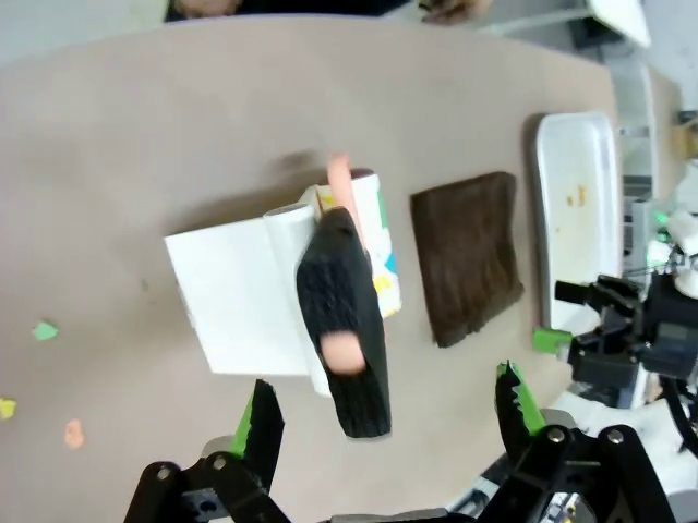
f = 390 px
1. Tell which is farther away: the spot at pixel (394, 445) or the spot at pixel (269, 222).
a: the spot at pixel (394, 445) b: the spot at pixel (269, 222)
a
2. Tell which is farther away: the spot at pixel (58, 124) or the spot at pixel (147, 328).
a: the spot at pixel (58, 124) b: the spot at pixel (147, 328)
b
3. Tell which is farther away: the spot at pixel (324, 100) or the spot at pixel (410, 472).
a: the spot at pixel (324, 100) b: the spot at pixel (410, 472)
b
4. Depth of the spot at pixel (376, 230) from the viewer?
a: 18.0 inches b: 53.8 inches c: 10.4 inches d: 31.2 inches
c
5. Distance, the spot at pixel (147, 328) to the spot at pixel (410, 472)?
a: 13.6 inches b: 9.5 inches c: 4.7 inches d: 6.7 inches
a
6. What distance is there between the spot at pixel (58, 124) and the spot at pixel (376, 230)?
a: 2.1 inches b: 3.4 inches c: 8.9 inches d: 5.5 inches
c
